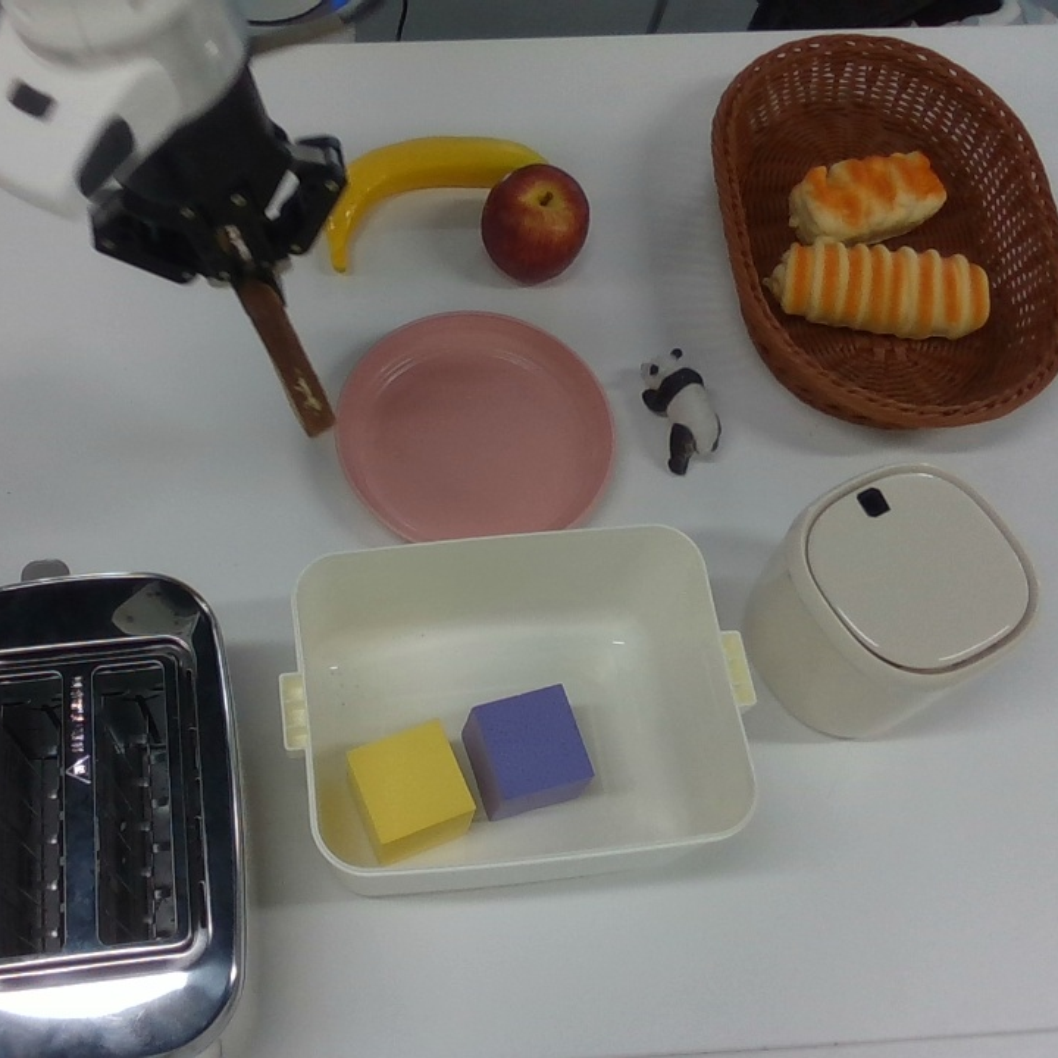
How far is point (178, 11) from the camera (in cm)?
49.5
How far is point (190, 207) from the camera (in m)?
0.619
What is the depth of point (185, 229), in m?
0.635
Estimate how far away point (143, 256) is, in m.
0.656
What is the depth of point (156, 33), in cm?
49.5
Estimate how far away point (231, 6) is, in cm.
52.4
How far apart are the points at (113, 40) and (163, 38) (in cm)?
1.9
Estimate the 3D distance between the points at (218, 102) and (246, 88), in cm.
1.9
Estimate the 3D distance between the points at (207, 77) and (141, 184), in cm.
7.1
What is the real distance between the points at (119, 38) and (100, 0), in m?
0.019
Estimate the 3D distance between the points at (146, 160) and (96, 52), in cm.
7.2
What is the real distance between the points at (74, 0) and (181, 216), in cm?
15.2
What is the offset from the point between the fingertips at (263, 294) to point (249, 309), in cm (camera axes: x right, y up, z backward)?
-0.7, -1.0, 0.9
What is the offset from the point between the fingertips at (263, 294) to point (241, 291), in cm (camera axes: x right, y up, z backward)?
-1.0, -0.3, 2.4
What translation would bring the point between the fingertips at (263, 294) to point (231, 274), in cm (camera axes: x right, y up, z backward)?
-1.4, 0.3, 4.0
